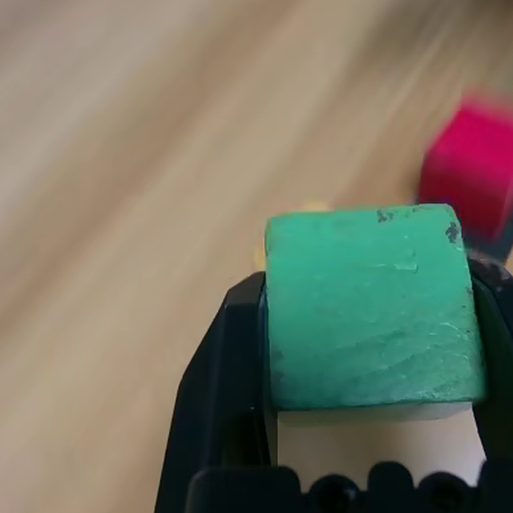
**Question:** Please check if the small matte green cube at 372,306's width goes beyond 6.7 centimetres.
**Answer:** nope

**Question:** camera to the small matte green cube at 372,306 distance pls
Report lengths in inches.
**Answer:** roughly 4.3 inches

